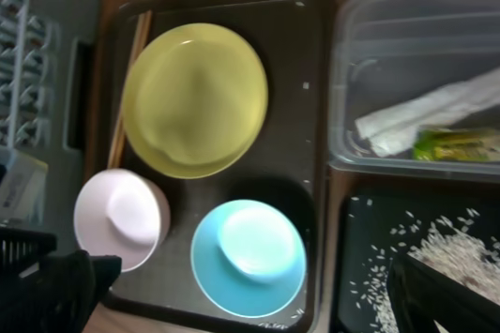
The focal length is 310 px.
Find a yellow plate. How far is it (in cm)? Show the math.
Location: (196, 89)
Endpoints: (194, 23), (194, 177)
Apparent size = 177 - 23 = 154 px
Actual size ≈ 19.0 cm
Depth = focal length · actual size / apparent size = 310 · 19.0 / 154 = 38.2 cm
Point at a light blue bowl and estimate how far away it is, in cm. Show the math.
Location: (250, 298)
Endpoints: (191, 258), (305, 258)
Apparent size = 305 - 191 = 114 px
Actual size ≈ 11.9 cm
Depth = focal length · actual size / apparent size = 310 · 11.9 / 114 = 32.4 cm
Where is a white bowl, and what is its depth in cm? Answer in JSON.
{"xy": [121, 206], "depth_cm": 40.2}
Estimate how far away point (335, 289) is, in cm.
32.8
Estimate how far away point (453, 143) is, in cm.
27.8
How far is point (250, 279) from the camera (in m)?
0.352
